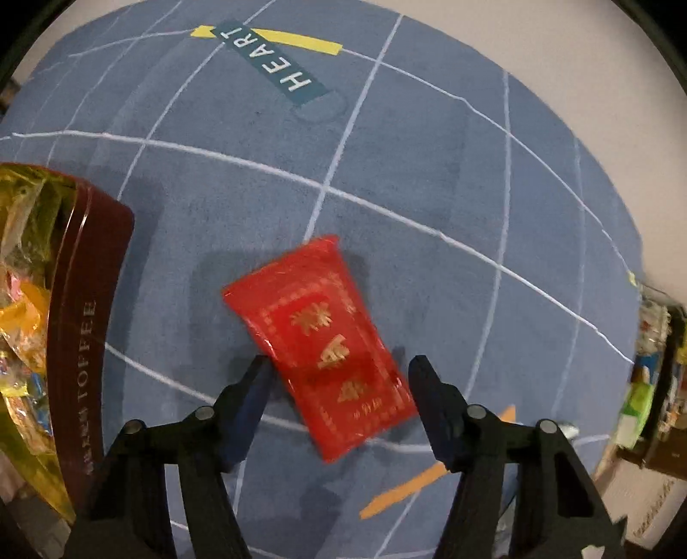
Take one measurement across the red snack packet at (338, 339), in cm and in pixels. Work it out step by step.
True size ≈ 5.0 cm
Opposite edges: (280, 373), (371, 321)
Apparent size = √((371 − 280)² + (373 − 321)²) = 105 px
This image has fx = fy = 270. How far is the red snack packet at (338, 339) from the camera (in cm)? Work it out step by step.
Distance = focal length × true size ÷ apparent size = 270 × 5.0 ÷ 105 = 12.9 cm
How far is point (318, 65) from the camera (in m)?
0.136
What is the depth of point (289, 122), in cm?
13.2
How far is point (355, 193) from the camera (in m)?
0.138
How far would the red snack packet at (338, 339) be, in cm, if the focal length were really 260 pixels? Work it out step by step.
Distance = focal length × true size ÷ apparent size = 260 × 5.0 ÷ 105 = 12.4 cm
